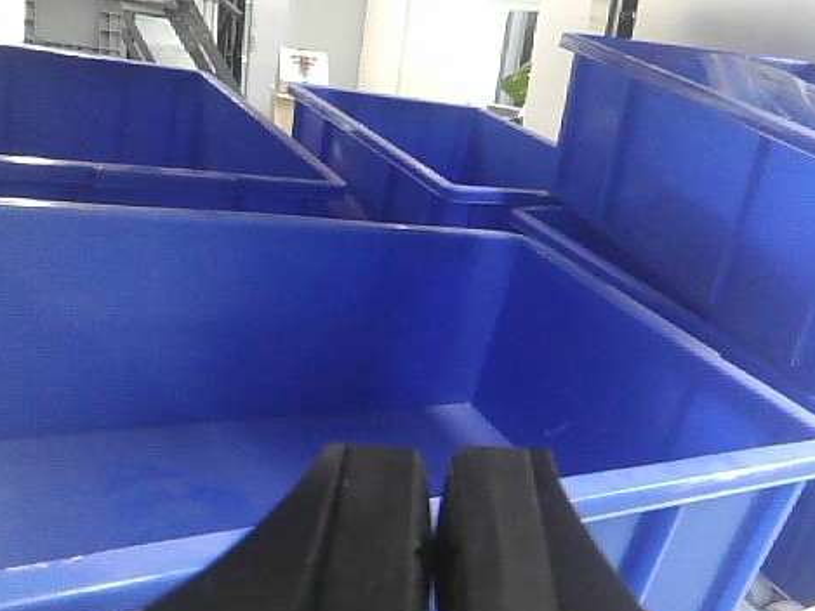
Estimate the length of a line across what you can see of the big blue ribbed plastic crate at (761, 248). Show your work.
True size: about 17.5 cm
Opposite edges: (725, 332), (814, 130)
Size in the image = sqrt((814 - 725)^2 + (332 - 130)^2) = 221 px
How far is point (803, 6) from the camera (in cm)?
109.2
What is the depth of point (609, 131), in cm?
84.7
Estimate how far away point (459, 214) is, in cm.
92.5
